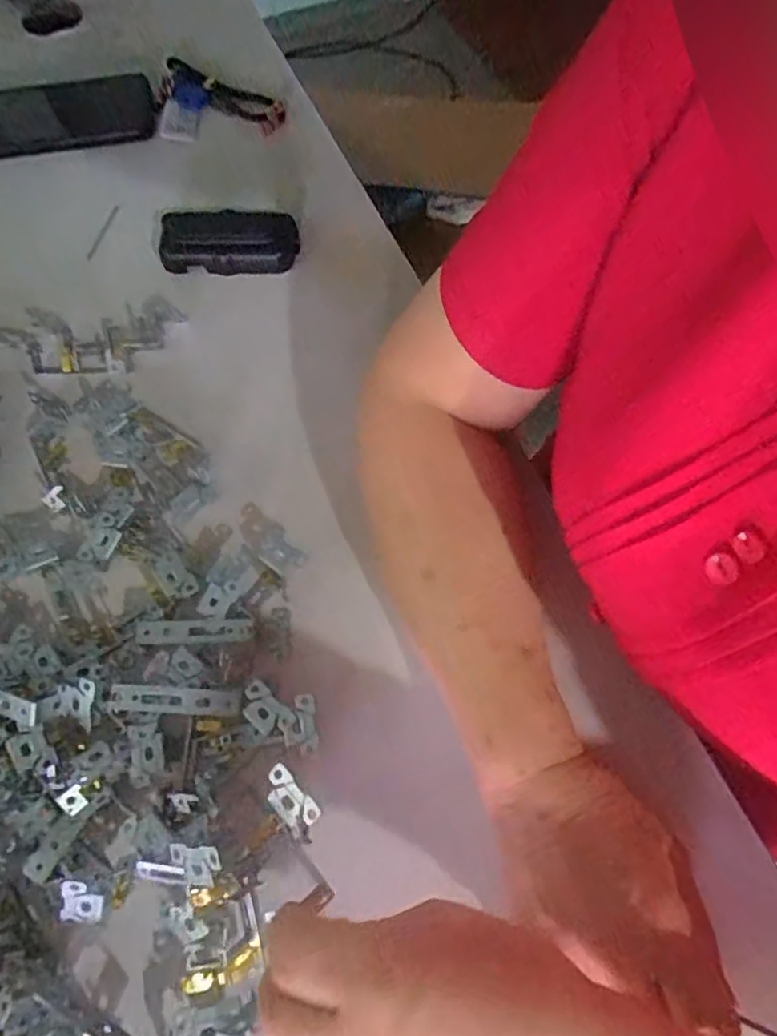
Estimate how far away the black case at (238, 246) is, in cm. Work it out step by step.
Edge pixels: (157, 243), (300, 242)
True size ≈ 11.4 cm
Size in pixels = √((300 − 157)² + (243 − 242)²) = 143 px
Focal length ≈ 600 px
Distance from the camera = focal length × true size / size in pixels = 600 × 11.4 / 143 = 47.8 cm
